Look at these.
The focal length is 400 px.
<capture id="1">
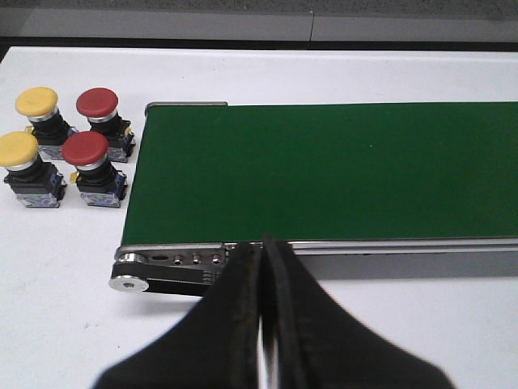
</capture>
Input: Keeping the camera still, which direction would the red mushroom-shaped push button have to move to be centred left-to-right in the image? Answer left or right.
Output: right
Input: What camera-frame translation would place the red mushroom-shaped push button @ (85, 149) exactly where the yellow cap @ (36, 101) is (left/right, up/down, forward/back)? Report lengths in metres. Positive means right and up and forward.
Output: [-0.061, +0.047, +0.036]
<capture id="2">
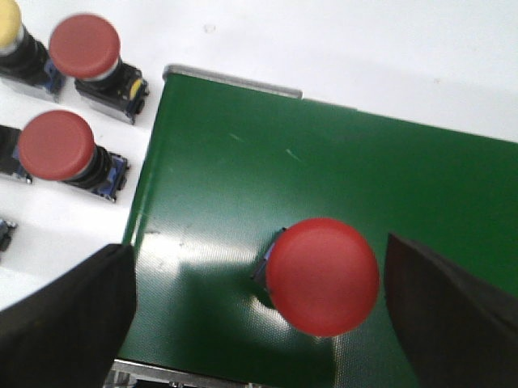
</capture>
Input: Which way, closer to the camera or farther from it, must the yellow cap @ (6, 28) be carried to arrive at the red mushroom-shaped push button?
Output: closer
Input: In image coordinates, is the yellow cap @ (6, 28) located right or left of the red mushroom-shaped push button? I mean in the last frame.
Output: left
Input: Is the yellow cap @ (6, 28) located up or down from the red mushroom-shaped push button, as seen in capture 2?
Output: up
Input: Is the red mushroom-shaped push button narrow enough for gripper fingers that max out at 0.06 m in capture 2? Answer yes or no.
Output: Yes
